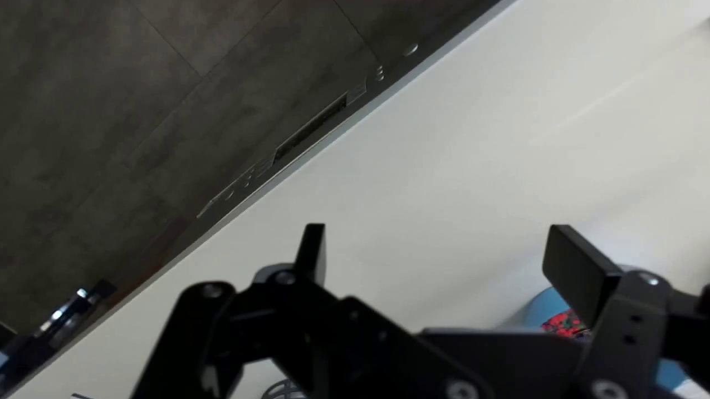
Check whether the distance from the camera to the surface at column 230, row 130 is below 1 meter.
No.
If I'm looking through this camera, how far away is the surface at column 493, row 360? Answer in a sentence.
The camera is 0.09 meters from the surface at column 493, row 360.
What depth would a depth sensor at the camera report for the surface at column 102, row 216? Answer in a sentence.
I'd say 1.60 meters.
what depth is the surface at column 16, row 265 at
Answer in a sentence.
It's about 1.79 meters away.
